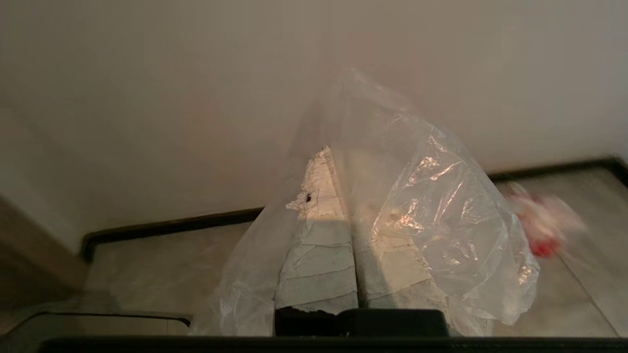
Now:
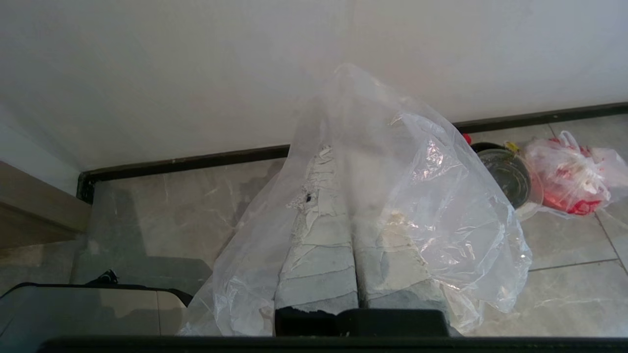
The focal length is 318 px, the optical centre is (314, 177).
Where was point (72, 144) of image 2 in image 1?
[85, 204]
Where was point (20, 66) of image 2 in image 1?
[64, 132]
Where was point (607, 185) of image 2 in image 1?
[560, 227]
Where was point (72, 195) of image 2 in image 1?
[75, 252]
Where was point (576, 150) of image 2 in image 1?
[529, 198]
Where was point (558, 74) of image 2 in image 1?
[499, 138]
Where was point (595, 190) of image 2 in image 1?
[551, 232]
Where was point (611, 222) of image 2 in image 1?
[574, 264]
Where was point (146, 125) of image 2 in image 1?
[155, 185]
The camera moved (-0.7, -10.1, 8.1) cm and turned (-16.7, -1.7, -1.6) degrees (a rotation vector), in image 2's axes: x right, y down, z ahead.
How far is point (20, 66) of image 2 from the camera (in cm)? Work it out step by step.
Match in image 1: (64, 132)
Lens distortion: small
With the camera's turn undone = (64, 132) rotated by (16.7, 1.7, 1.6) degrees = (60, 25)
Parallax in y = 25 - 66 = -41 px
Pixels from centre = 25 - 177 = -152 px
Depth = (focal length · move down - pixels from centre · move ahead) / parallax = (318 · (-10.1) - (-152) · 8.1) / (-41) = (-3211.8 - (-1231.2)) / (-41) = -1980.6 / (-41) = 48.3 cm
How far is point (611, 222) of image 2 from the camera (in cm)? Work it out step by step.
Match in image 1: (574, 264)
Lens distortion: small
With the camera's turn undone = (574, 264) rotated by (16.7, 1.7, 1.6) degrees = (578, 177)
Parallax in y = 177 - 222 = -45 px
Pixels from centre = 177 - 177 = 0 px
Depth = (focal length · move down - pixels from centre · move ahead) / parallax = (318 · (-10.1) - 0 · 8.1) / (-45) = (-3211.8 - 0) / (-45) = -3211.8 / (-45) = 71.4 cm
